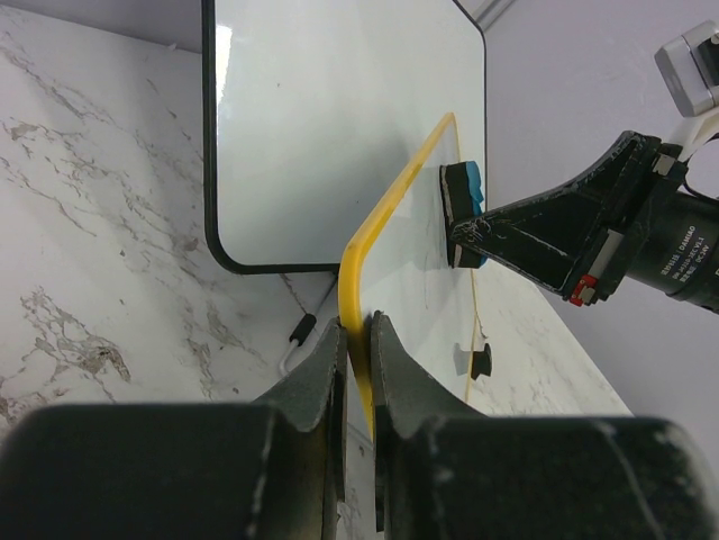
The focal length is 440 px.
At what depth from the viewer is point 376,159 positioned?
1.186ft

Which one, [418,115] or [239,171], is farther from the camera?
[418,115]

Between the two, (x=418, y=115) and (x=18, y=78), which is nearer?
(x=18, y=78)

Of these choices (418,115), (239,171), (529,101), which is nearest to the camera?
(239,171)

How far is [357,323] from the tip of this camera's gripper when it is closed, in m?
0.02

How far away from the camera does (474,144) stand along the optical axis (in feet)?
1.75

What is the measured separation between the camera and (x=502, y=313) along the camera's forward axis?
1.909 ft

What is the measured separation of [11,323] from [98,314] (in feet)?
0.12

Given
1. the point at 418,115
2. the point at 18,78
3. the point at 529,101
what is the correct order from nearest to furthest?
the point at 18,78 → the point at 418,115 → the point at 529,101

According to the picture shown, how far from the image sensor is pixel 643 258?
0.805 feet

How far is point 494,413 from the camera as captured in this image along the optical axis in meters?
0.43

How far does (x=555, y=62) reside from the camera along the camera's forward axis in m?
0.70

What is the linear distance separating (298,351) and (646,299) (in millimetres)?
654

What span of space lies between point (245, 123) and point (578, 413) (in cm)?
53.8

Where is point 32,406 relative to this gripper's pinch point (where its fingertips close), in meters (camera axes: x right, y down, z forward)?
(-0.140, 0.039, 0.036)

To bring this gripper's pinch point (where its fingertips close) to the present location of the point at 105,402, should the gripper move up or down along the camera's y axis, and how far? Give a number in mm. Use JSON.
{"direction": "down", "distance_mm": 43}

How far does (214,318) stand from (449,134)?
22.6cm

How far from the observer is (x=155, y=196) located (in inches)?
11.69

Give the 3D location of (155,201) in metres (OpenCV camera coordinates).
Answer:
(-0.141, -0.047, 0.294)

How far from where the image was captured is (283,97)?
278 mm

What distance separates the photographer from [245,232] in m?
0.25

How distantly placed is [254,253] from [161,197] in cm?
9.4

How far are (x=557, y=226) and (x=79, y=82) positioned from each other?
1.116ft

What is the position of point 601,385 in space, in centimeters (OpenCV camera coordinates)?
(37.6, 18.1, 69.6)

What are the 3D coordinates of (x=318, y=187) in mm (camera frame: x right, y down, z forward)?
(-33, -58, 304)

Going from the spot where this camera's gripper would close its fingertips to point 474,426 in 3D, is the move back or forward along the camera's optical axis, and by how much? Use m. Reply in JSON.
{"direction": "back", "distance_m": 0.116}

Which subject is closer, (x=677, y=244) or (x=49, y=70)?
(x=677, y=244)
